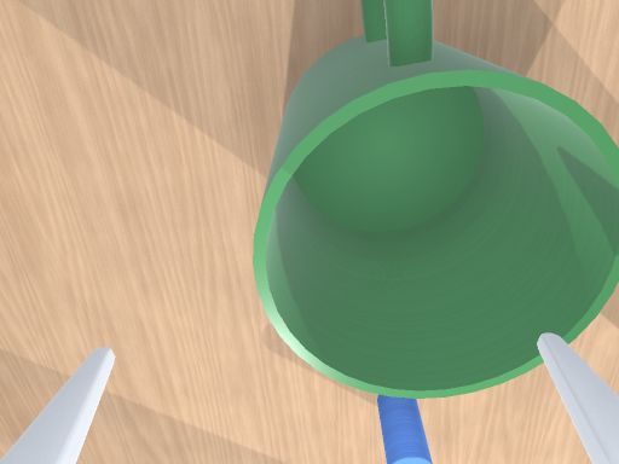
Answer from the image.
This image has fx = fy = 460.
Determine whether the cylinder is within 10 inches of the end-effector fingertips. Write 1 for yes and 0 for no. 1
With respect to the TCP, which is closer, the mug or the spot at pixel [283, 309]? the spot at pixel [283, 309]
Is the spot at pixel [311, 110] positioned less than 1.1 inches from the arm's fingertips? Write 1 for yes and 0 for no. 0
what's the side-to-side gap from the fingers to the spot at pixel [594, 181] 2.5 inches right
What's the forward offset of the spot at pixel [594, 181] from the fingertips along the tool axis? 0.9 inches
